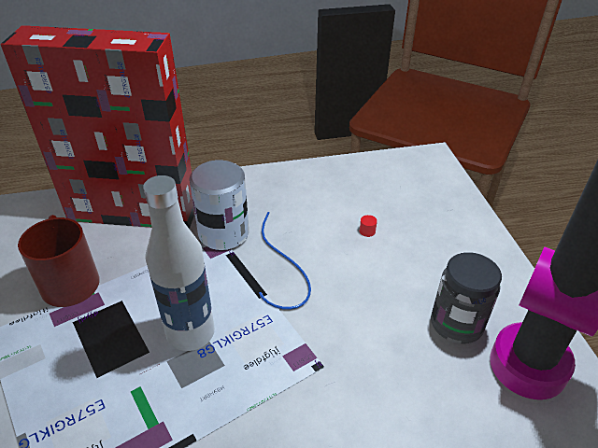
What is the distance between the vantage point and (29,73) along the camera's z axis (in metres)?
0.659

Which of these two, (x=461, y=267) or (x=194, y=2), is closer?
(x=461, y=267)

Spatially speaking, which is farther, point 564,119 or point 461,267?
point 564,119

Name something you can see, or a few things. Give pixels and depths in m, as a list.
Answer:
- mug [64,270]: 0.667 m
- box [103,118]: 0.692 m

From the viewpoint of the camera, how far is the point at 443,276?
0.640 meters

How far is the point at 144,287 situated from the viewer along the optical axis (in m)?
0.730

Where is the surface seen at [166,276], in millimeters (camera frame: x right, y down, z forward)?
(-137, 55, 567)

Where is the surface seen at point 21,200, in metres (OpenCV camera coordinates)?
(-0.438, -0.038, 0.863)

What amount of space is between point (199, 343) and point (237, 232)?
17.6cm

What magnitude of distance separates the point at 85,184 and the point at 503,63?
52.25 inches

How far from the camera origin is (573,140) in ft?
7.623

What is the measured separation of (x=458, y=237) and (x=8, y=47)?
0.638m

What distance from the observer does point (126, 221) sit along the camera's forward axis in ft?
2.672

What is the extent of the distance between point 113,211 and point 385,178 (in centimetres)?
43.2

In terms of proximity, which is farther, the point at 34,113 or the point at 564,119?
the point at 564,119

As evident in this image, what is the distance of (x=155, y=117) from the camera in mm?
683

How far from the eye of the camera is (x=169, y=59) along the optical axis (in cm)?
66.9

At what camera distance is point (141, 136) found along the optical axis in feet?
2.317
